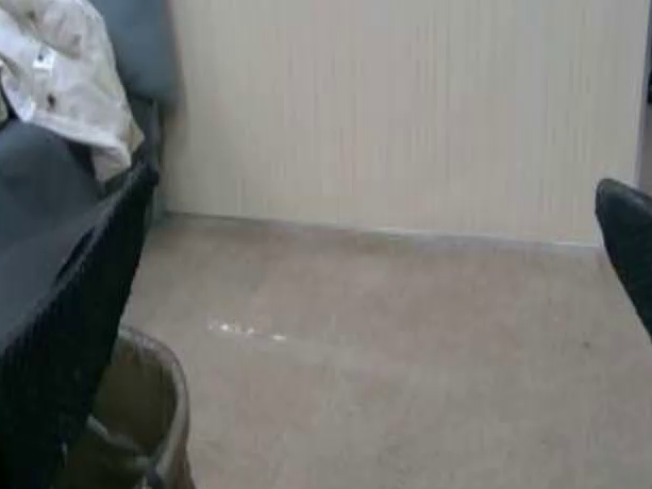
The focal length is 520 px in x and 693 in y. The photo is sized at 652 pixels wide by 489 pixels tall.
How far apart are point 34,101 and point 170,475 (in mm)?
926

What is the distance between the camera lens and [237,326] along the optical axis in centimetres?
102.6

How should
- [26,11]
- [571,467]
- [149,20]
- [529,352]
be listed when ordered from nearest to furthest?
1. [571,467]
2. [529,352]
3. [26,11]
4. [149,20]

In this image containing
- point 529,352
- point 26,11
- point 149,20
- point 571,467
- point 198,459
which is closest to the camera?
point 571,467

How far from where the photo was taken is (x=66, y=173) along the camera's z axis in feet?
3.55

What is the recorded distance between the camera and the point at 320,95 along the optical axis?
126.8 centimetres

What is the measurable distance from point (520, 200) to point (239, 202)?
719 millimetres

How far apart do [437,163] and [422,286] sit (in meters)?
0.26

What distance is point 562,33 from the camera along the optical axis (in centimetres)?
107.8

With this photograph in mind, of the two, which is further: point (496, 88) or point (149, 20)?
point (149, 20)

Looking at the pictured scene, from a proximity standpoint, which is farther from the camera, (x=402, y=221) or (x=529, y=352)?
(x=402, y=221)

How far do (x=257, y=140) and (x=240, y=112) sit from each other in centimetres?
7.0

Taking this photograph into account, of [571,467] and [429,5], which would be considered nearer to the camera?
[571,467]

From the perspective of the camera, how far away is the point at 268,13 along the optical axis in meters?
1.25

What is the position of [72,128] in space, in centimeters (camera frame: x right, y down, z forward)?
(-52.6, -18.4, 108.6)

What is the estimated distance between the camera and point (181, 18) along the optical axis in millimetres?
1319

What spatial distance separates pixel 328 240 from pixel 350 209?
85 mm

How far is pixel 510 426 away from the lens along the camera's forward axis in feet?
2.51

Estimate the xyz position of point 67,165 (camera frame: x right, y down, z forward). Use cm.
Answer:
(-53.6, -12.5, 108.7)

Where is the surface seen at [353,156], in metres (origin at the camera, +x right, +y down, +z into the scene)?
(0.070, -0.166, 1.287)

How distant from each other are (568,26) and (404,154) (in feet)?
1.36

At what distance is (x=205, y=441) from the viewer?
2.582 ft

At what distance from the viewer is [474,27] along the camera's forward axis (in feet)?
3.69
